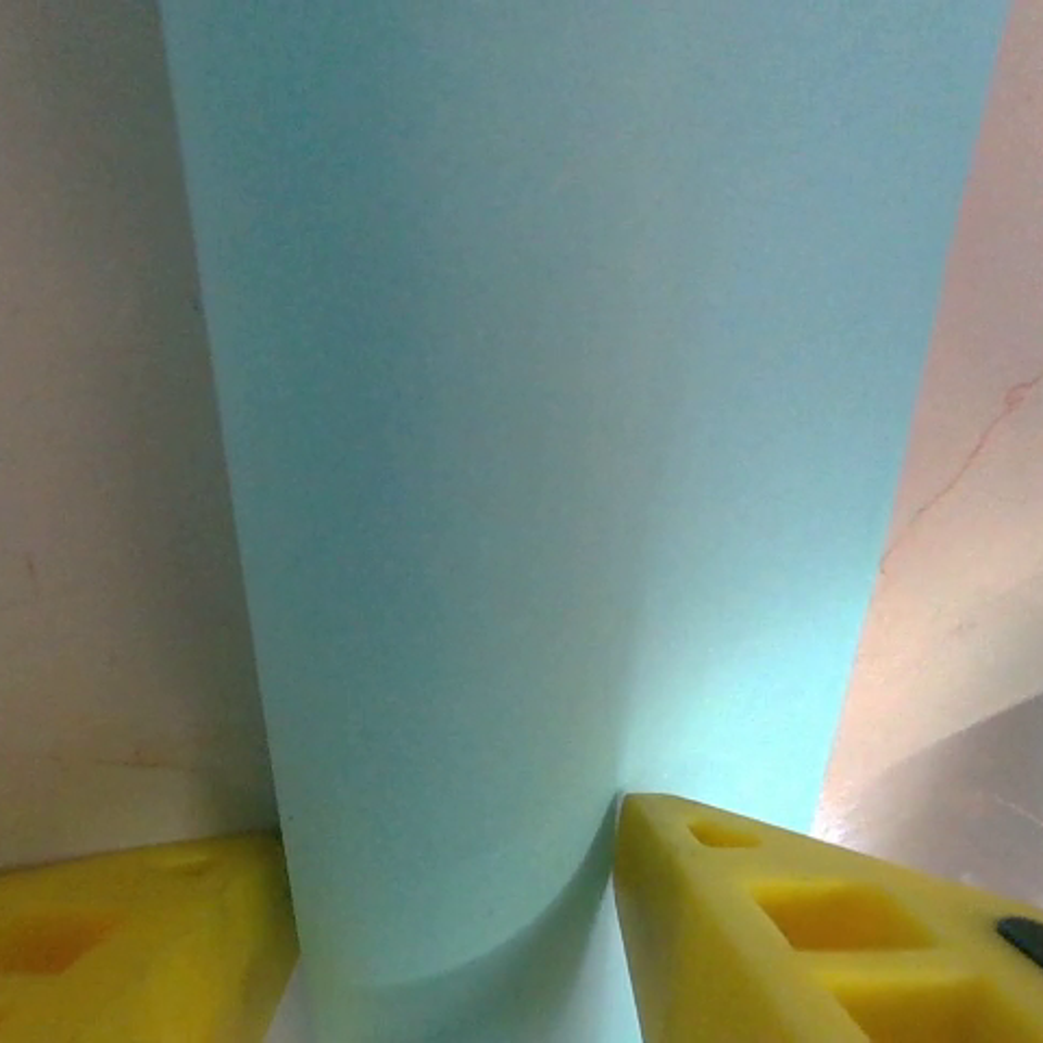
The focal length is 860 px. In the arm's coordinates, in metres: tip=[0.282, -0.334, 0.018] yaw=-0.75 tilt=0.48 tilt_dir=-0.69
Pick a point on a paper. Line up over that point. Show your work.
Paper: at (583, 435)
Going straight down, the gripper lands at: (421, 838)
Offset right in the picture ≈ 0.016 m
Offset up in the picture ≈ 0.044 m
Picture right, in the arm's axes = (cos(yaw), sin(yaw)) = (cos(-0.75), sin(-0.75)) = (0.732, -0.682)
Picture up, in the arm's axes = (-sin(yaw), cos(yaw)) = (0.682, 0.732)
Move = offset right · picture right + offset up · picture up = 0.016 · (0.732, -0.682) + 0.044 · (0.682, 0.732) = (0.042, 0.021) m
Goal = tip + move = (0.282, -0.334) + (0.042, 0.021) = (0.324, -0.313) m
Length of the move = √(0.042² + 0.021²) = 0.047 m
Already lined up (within 0.02 m)? 0.047 ≥ 0.02, so no
